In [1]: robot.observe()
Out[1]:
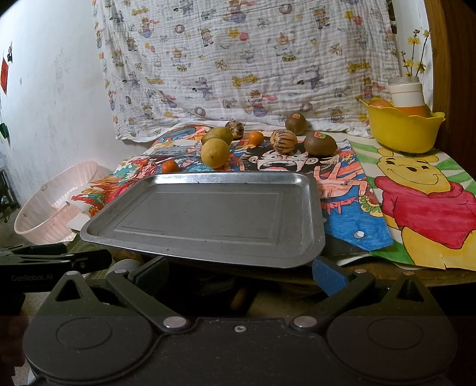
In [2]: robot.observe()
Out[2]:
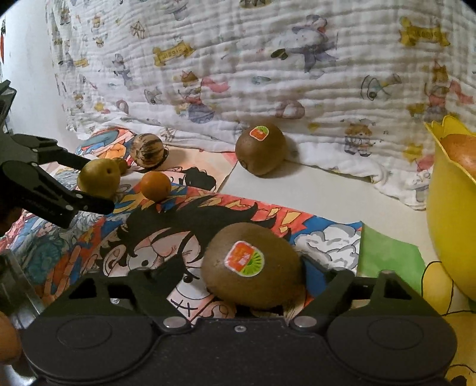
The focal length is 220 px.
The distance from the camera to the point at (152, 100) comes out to 12.2 in.
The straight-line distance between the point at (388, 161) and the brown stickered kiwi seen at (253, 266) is 8.7 in.
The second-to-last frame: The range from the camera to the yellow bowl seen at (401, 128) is 13.5 in.
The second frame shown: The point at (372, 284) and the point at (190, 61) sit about 11.9 in from each other.
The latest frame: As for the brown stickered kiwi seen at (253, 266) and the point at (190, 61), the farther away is the point at (190, 61).
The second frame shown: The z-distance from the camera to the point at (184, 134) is 12.4 in.
